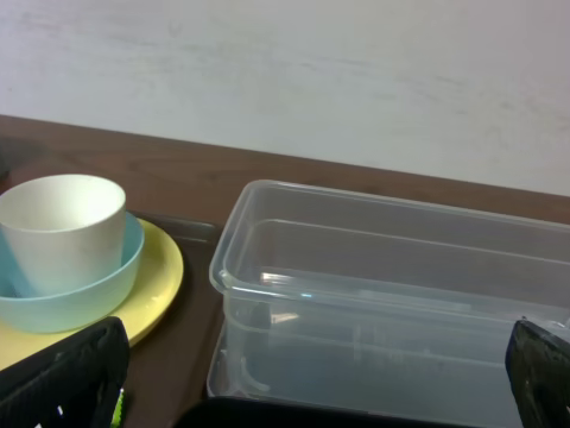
Which way should someone move the small white cup so it appears centred left-to-right in the photo, with the camera unchanged?
Right.

If the gripper moves 8.7 centimetres forward, will its fingertips overshoot the small white cup?
No.

